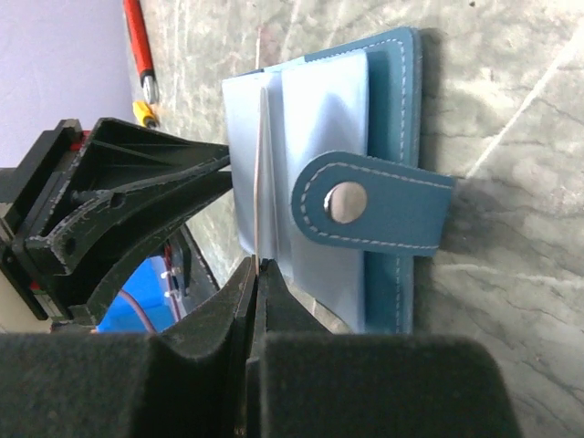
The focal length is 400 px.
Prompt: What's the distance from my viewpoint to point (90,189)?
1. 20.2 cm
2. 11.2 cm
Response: 1

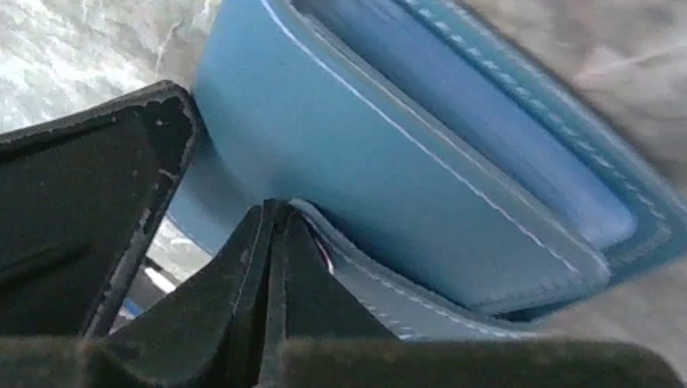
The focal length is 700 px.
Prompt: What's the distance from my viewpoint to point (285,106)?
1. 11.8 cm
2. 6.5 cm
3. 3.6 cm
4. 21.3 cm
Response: 1

